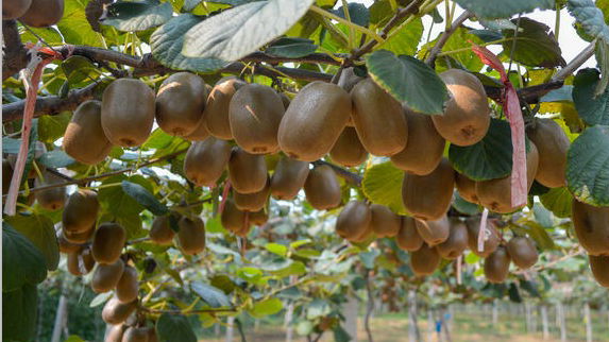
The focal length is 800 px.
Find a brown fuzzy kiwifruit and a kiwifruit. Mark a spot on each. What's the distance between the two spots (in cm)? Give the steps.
Brown fuzzy kiwifruit: pixel (314, 121), depth ≈ 65.7 cm
Kiwifruit: pixel (463, 109), depth ≈ 64.8 cm
Gap across the image ≈ 12.3 cm
Depth gap = 65.7 - 64.8 = 0.9 cm
Total distance = √(gap across the image² + depth gap²) = √(12.3² + 0.9²) = 12.3 cm
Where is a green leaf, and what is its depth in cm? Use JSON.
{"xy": [251, 23], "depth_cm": 55.1}
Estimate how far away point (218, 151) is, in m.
0.92
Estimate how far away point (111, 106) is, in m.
0.74
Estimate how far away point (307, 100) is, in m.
0.67
